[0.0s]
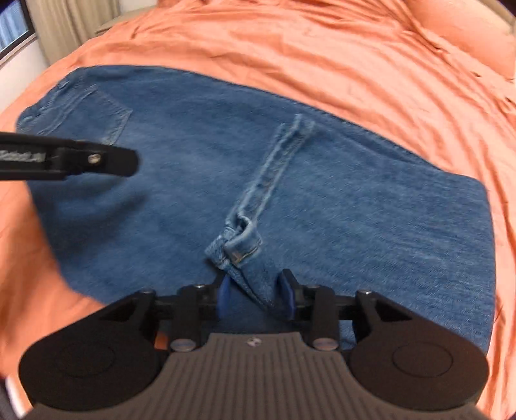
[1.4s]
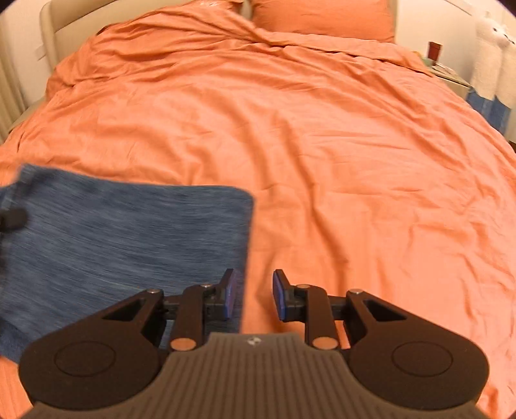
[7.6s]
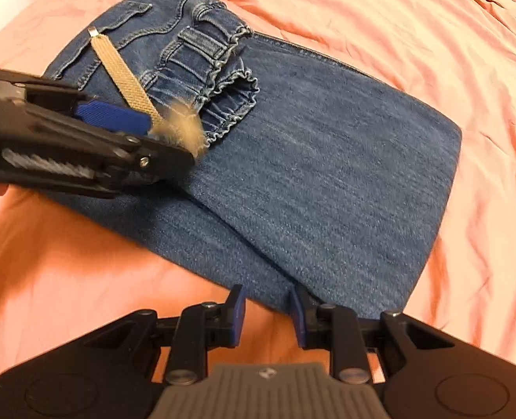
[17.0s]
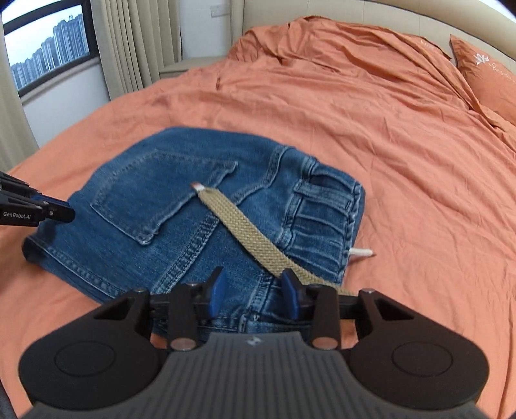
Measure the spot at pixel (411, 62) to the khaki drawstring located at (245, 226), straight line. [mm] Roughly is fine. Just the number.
830
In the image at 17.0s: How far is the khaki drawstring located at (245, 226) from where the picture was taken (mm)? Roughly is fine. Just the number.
168
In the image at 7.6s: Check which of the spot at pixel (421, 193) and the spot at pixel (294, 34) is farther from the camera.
spot at pixel (294, 34)
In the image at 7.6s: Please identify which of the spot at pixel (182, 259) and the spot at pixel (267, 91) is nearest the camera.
spot at pixel (182, 259)
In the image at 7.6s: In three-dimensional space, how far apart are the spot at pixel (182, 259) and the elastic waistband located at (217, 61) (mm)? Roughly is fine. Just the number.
149
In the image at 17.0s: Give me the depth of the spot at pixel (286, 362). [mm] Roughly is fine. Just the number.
49
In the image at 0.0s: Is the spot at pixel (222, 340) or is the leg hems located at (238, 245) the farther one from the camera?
leg hems located at (238, 245)
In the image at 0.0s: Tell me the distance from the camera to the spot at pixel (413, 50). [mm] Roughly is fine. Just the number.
369
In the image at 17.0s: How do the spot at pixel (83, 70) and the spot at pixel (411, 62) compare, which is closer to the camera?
spot at pixel (411, 62)
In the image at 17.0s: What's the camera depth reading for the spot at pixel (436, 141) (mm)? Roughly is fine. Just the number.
343
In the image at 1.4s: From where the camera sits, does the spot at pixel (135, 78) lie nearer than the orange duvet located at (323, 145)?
No
